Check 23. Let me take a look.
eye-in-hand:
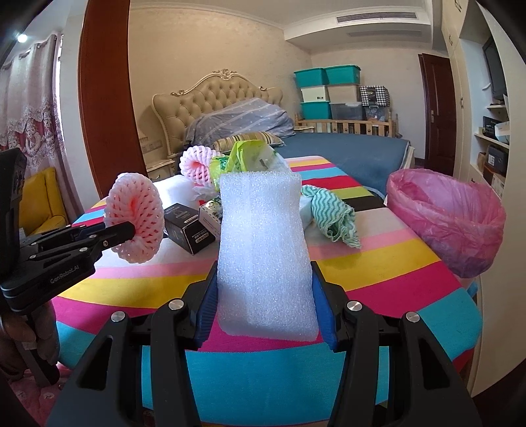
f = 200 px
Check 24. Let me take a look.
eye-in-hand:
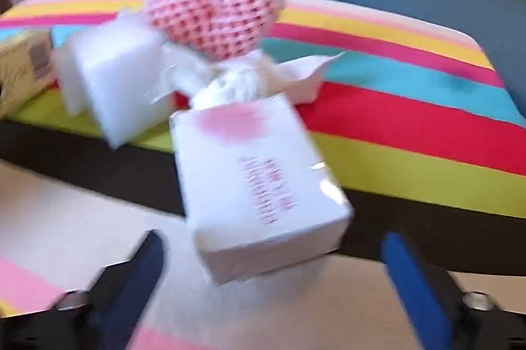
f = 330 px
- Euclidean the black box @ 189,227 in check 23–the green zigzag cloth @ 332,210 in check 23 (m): 0.16
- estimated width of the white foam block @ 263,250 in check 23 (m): 0.06
